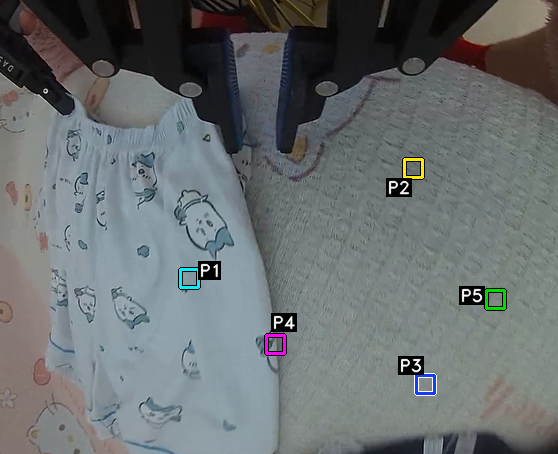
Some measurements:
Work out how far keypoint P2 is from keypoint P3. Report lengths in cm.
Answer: Roughly 10.0 cm.
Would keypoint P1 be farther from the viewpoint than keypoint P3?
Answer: Yes.
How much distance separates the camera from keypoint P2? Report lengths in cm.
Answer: Roughly 11.3 cm.
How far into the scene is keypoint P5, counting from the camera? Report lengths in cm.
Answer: Roughly 9.4 cm.
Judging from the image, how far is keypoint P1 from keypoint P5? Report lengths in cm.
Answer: Roughly 16.3 cm.
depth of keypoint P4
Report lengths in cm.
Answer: Roughly 15.0 cm.
